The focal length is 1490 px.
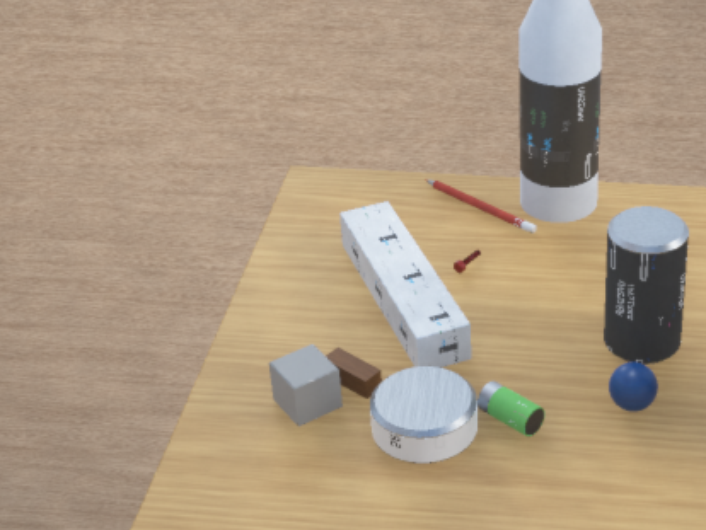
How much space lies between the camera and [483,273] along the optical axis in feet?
4.491

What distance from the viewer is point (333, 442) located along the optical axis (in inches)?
47.15

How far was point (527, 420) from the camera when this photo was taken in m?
1.170

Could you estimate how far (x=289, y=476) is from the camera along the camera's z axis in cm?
117.0

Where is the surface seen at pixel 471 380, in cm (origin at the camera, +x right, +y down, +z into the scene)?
(9.9, 9.7, 124.6)

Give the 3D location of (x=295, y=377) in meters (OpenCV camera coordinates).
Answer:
(-0.045, 0.090, 1.202)

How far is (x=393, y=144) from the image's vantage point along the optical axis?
2827mm

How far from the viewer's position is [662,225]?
1.198 meters

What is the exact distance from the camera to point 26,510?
2.096 m

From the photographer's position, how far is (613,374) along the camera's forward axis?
3.910 ft

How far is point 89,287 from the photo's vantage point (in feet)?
8.253

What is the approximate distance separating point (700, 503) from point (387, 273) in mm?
352

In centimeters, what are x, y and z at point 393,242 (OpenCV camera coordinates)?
(3.6, -2.0, 135.1)
